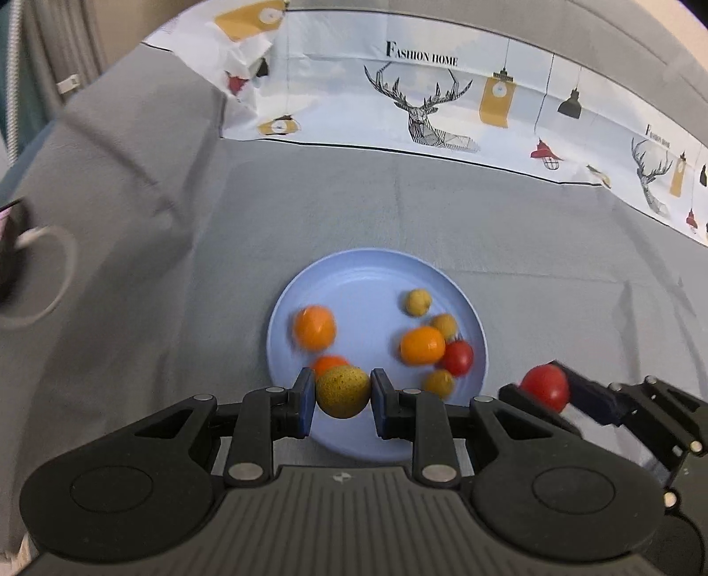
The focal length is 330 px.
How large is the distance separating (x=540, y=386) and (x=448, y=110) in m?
0.533

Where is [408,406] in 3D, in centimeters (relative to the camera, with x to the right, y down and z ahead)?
(2.0, 3.5, 10.0)

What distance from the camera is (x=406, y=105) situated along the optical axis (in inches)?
19.74

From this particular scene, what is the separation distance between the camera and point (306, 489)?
0.055 meters

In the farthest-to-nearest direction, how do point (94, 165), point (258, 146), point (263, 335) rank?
1. point (258, 146)
2. point (263, 335)
3. point (94, 165)

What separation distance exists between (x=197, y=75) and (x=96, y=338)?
307 millimetres

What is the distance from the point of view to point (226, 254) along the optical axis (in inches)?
13.15

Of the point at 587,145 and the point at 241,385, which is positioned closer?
the point at 241,385

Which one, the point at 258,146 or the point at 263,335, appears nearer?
the point at 263,335

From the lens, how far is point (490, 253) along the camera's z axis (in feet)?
1.218

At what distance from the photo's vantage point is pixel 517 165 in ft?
1.545

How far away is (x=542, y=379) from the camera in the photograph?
0.144 metres

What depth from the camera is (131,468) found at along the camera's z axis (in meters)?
0.052

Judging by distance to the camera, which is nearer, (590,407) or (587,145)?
(590,407)

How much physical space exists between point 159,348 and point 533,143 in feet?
2.195

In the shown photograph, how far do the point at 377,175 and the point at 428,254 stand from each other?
0.449 feet

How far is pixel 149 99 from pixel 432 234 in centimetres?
34.2

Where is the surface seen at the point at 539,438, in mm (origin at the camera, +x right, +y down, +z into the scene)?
(53, 39, 72)

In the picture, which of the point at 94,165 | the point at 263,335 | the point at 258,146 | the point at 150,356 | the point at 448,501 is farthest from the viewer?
the point at 258,146

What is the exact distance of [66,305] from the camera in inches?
5.81

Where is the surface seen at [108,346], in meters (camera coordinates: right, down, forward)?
(-0.172, 0.036, 0.192)

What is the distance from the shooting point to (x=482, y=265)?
361 mm

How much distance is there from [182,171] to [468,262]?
1.058 ft
